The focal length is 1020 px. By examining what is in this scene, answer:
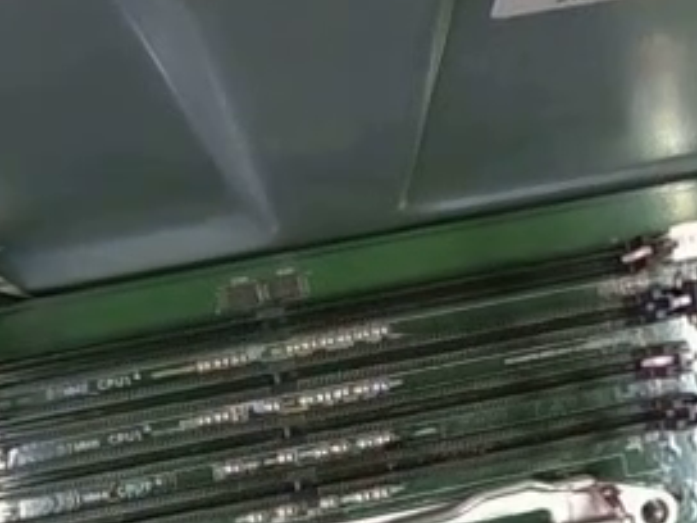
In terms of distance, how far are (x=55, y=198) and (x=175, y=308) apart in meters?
0.055

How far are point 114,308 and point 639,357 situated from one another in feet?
0.327

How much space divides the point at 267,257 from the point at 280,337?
0.015 m

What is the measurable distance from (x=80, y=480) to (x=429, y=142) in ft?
0.316

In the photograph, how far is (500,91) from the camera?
0.403 feet

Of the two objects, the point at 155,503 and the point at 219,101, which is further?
the point at 155,503

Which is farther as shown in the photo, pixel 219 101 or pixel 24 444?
pixel 24 444

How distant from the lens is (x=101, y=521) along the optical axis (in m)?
0.190

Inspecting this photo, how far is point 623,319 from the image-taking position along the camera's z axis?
0.630ft

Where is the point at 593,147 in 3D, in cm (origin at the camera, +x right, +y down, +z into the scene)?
(3.9, -1.8, 16.4)

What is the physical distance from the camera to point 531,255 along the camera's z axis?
196mm

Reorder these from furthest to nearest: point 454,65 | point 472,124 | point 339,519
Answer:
point 339,519, point 472,124, point 454,65

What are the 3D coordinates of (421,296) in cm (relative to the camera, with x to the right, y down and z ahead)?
(1.4, 0.7, 19.4)

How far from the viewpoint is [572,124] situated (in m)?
0.146

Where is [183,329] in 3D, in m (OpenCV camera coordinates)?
(-0.031, 0.013, 0.194)

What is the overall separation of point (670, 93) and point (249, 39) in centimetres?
6.8

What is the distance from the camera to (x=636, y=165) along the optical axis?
18.2cm

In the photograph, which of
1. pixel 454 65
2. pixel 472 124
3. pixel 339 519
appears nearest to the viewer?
pixel 454 65

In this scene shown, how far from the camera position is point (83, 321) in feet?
0.640

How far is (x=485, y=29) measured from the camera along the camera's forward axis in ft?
0.330

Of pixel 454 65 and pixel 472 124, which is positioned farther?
pixel 472 124

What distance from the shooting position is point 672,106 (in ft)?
0.475

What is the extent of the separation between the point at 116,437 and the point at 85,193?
0.063 m
